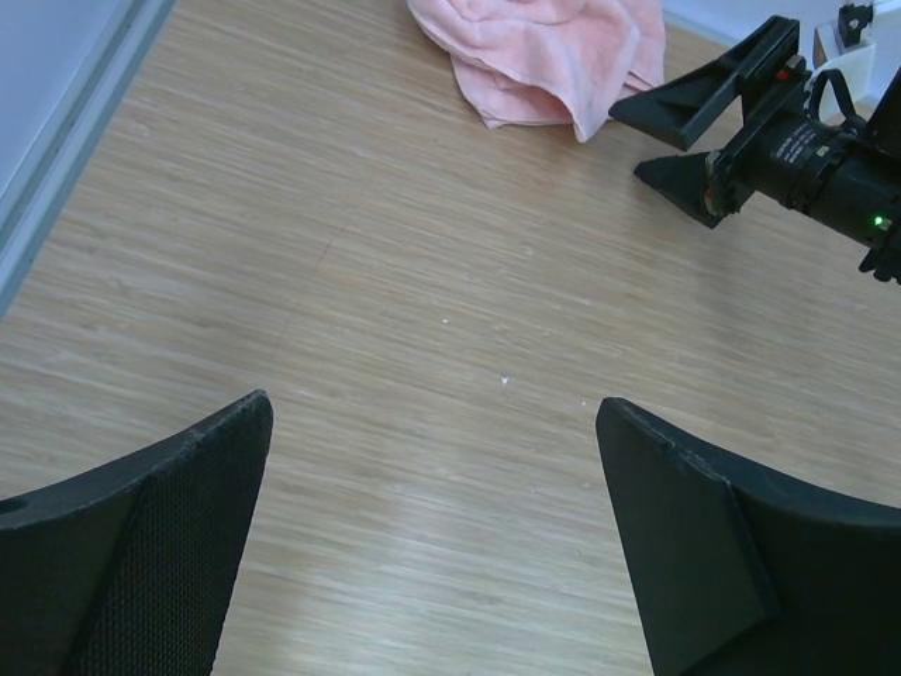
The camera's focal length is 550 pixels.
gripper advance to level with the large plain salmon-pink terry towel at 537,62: 380 mm
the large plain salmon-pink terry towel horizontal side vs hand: right
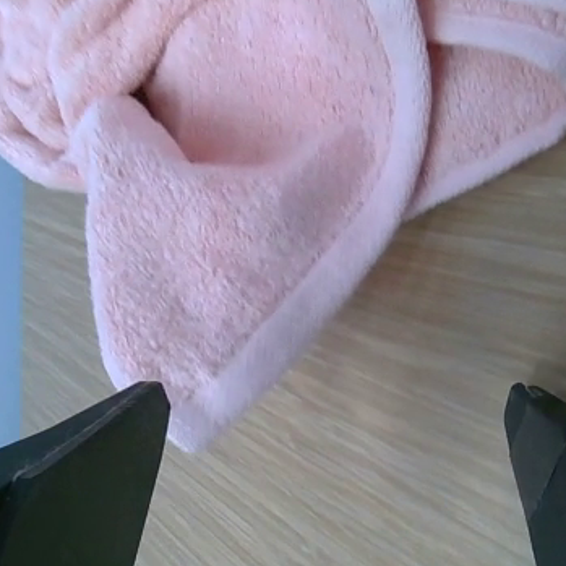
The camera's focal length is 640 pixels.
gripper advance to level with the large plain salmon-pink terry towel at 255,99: 93 mm
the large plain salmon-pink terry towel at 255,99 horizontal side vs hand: left
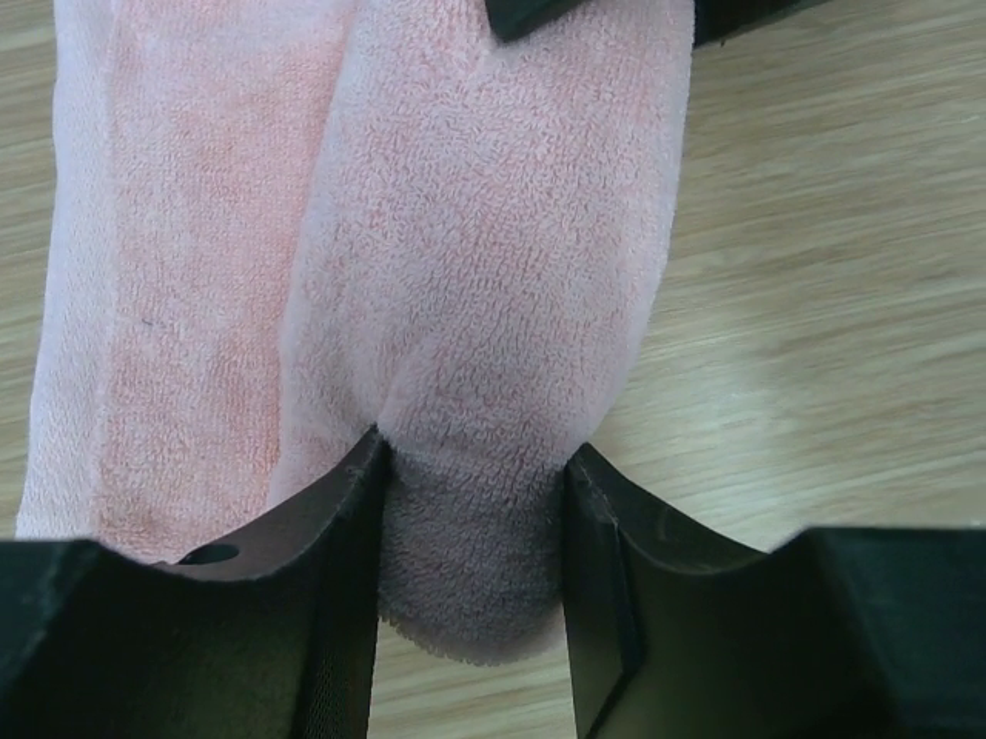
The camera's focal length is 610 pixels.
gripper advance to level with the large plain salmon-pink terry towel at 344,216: 23 mm
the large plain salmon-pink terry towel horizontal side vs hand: left
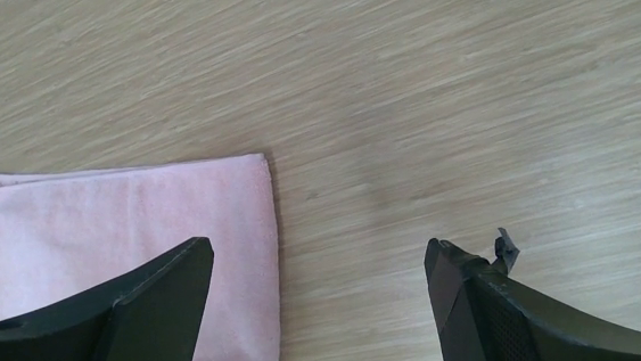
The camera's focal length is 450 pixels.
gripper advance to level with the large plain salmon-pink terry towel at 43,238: 162 mm
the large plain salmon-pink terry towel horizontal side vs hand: left
